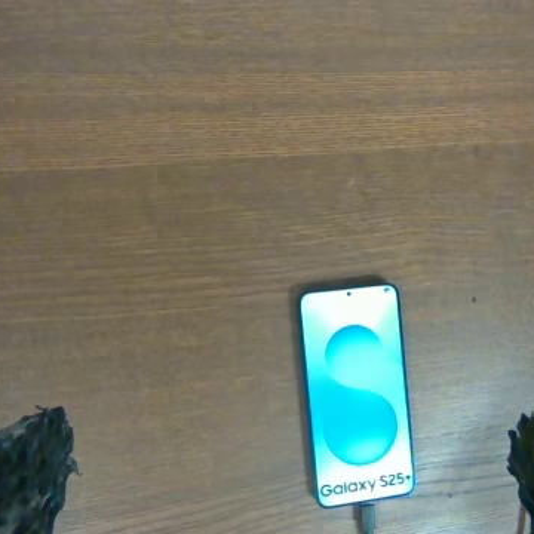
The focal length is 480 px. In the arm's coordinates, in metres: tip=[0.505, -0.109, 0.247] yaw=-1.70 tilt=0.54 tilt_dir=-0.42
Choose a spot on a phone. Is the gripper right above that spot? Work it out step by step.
Phone: at (359, 393)
Where the gripper would land: (239, 333)
Offset right in the picture ≈ 0.087 m
Offset up in the picture ≈ -0.043 m
Picture right, in the arm's axes = (cos(yaw), sin(yaw)) = (cos(-1.70), sin(-1.70)) = (-0.129, -0.992)
Picture up, in the arm's axes = (-sin(yaw), cos(yaw)) = (0.992, -0.129)
Move = offset right × picture right + offset up × picture up = 0.087 × (-0.129, -0.992) + (-0.043) × (0.992, -0.129) = (-0.054, -0.081) m
Goal = tip + move = (0.505, -0.109) + (-0.054, -0.081) = (0.451, -0.190) m
Distance to move = √((-0.054)² + (-0.081)²) = 0.097 m
Lined up (within 0.02 m)? 0.097 ≥ 0.02, so no
